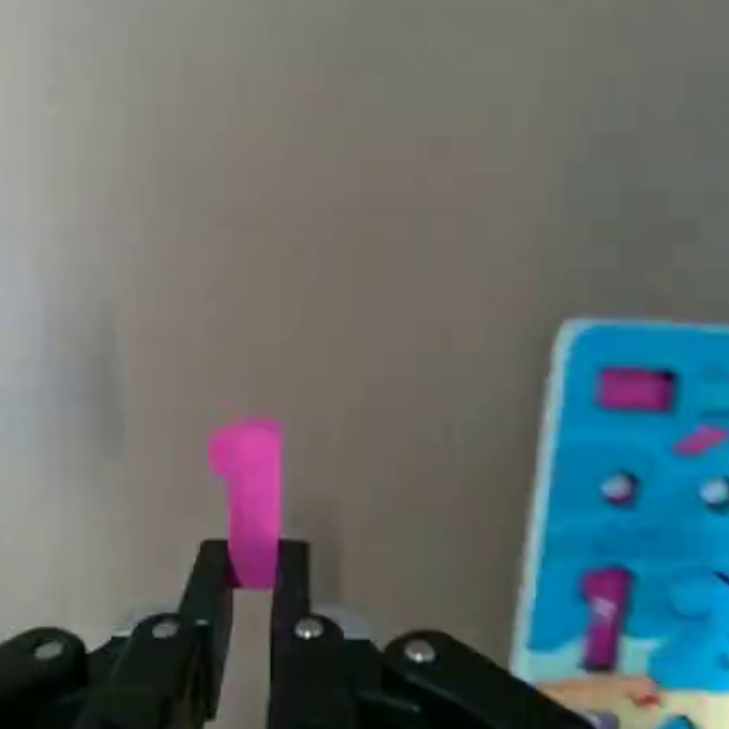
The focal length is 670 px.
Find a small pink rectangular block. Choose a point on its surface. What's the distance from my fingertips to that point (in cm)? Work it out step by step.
Where the fingertips would meet: pixel (256, 577), depth ≈ 15.6 cm
Small pink rectangular block: pixel (625, 387), depth ≈ 19.9 cm
Ahead = object depth − fingertip depth = 19.9 − 15.6 = 4.3 cm
Right of the fingertips ≈ 10.9 cm
Down from the fingertips ≈ -4.3 cm
Distance = √(ahead² + right² + down²) = √(4.3² + 10.9² + (-4.3)²) = 12.5 cm
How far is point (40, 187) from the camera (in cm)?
19.4
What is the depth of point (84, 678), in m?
0.104
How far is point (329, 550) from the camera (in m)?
0.213
